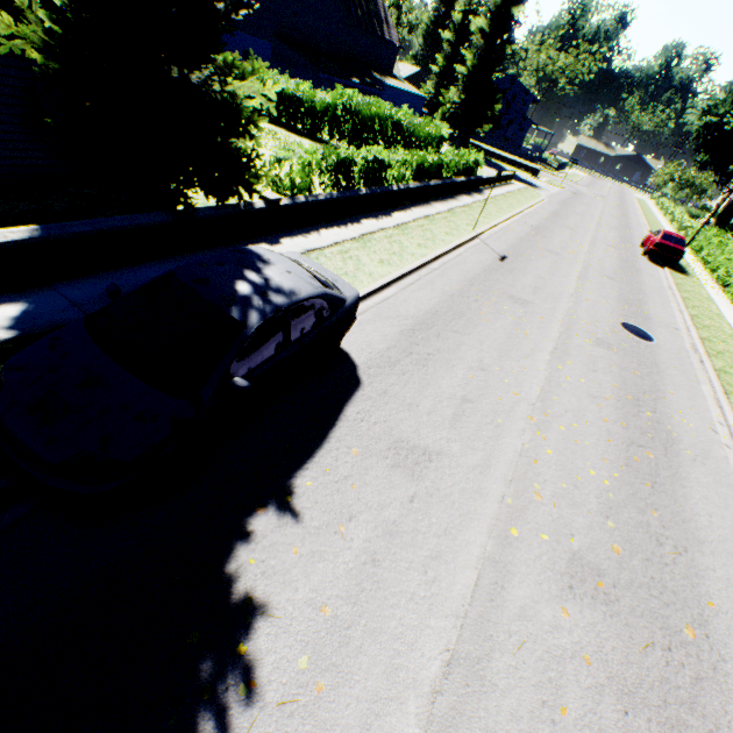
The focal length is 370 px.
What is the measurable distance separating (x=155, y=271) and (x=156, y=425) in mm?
4670

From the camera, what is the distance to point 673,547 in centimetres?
560

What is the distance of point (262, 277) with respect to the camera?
16.1 feet

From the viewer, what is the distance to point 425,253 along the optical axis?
1217 centimetres

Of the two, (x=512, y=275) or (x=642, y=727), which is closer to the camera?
(x=642, y=727)

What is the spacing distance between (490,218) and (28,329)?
19.0 meters

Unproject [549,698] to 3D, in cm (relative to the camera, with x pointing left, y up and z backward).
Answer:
(-178, -323, -364)

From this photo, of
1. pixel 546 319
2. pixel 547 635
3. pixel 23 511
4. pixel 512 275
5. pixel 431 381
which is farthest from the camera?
pixel 512 275

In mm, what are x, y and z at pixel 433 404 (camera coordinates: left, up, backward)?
(-1176, -664, -6557)

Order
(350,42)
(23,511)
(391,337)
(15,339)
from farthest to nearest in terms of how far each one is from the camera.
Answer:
(350,42) > (391,337) > (15,339) > (23,511)

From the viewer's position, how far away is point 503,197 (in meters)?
25.1

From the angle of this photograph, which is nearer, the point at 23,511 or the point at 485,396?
the point at 23,511

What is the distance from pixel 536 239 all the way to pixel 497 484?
17.0 metres

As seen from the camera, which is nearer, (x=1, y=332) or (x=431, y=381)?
(x=1, y=332)

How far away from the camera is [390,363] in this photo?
7134 millimetres

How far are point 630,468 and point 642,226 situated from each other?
39594 millimetres

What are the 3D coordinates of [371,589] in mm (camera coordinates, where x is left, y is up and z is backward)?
(-55, -2352, -3940)

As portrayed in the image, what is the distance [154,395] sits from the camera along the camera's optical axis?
12.2 ft

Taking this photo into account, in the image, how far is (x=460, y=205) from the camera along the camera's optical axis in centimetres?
1932

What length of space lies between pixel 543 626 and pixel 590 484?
2776mm

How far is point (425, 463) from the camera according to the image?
5.47 meters

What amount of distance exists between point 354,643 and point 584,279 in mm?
16311

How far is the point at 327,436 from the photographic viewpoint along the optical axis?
534 centimetres
